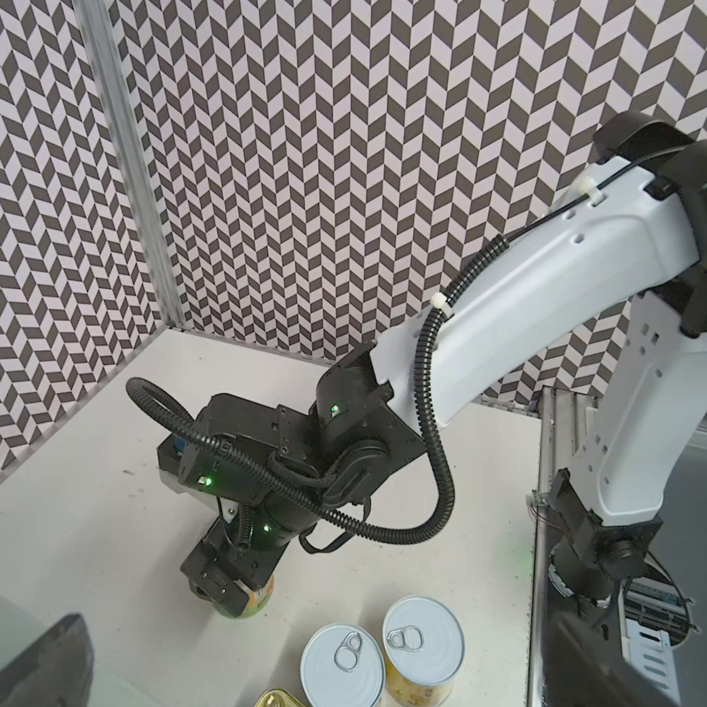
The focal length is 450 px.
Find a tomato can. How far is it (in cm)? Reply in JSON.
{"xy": [419, 631], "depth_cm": 42.6}
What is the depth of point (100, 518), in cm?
60.2
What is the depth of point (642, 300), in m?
0.312
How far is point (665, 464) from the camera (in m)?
0.337
